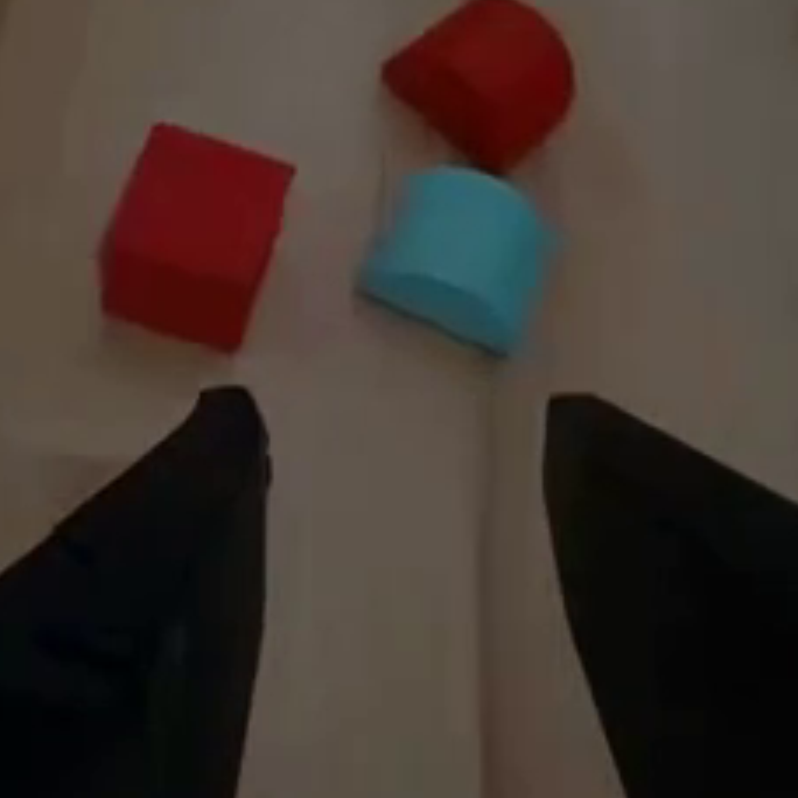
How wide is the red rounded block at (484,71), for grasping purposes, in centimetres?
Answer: About 3.8 cm.
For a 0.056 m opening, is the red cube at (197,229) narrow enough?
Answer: Yes.
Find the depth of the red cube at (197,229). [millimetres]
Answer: About 214 mm.
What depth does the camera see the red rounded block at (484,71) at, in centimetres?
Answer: About 25.9 cm.
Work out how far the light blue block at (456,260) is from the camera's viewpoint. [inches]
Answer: About 9.2 in.
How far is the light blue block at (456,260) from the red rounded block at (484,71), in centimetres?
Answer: About 5.0 cm.
